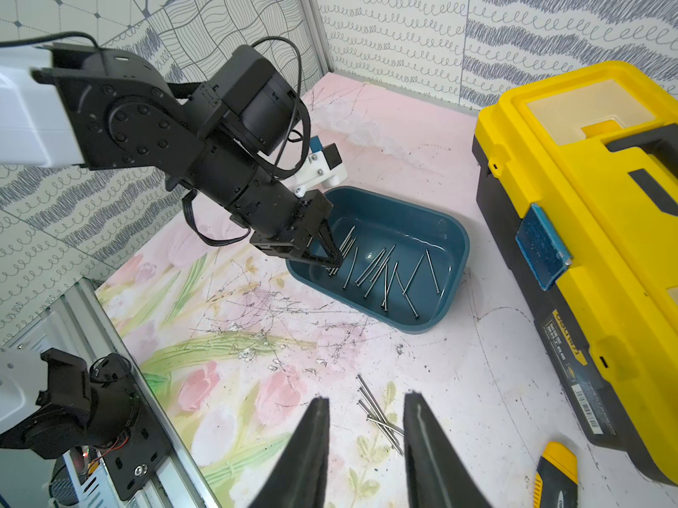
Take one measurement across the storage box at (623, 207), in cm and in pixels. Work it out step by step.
Actual size ≈ 35.1 cm
Edge pixels: (623, 62), (623, 449)
Apparent size = 449 − 62 = 387 px
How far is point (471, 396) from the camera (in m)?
0.345
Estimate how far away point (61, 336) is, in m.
0.507
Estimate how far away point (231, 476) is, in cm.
35.5
